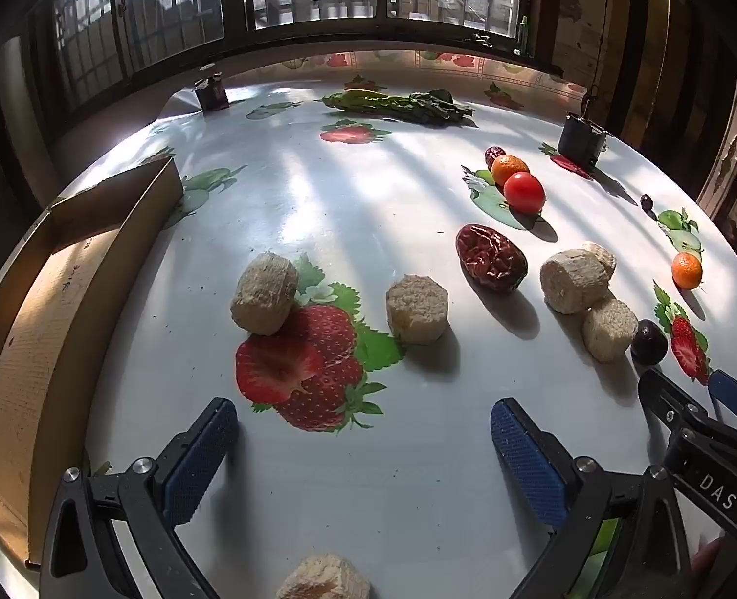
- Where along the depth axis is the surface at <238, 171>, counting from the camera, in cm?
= 23.5
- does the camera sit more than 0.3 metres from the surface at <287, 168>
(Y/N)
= N.
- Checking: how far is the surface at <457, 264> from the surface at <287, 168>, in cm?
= 16.4
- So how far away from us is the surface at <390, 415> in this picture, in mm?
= 109
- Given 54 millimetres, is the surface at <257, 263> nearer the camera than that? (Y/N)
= N.
